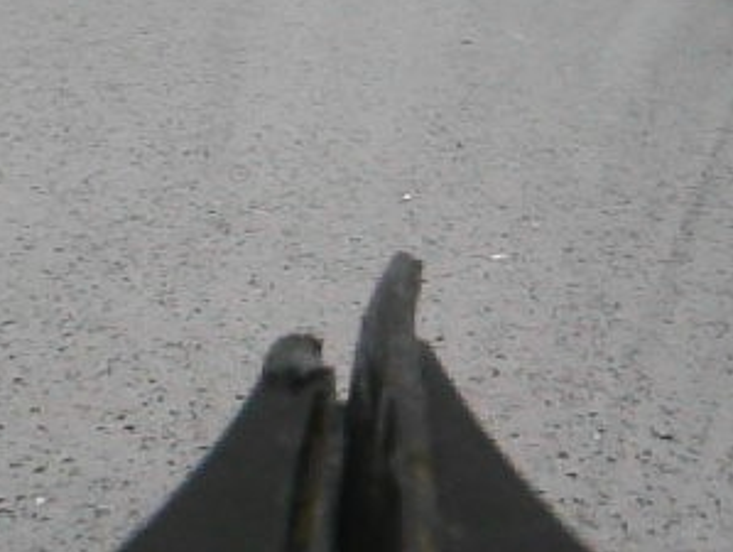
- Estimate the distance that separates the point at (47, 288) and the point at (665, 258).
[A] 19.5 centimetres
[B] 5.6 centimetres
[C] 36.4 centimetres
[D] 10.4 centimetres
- [A]
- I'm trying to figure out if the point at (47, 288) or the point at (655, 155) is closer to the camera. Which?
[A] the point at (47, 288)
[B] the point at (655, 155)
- [A]
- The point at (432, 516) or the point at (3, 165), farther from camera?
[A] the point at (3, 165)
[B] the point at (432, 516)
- [A]
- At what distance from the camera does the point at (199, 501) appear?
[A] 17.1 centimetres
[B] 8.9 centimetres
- [B]
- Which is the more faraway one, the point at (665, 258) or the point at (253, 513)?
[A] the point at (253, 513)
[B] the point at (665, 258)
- [B]
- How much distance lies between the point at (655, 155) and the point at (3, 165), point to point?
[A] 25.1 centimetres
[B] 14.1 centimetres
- [A]
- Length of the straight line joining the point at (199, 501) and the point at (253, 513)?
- 0.5 centimetres
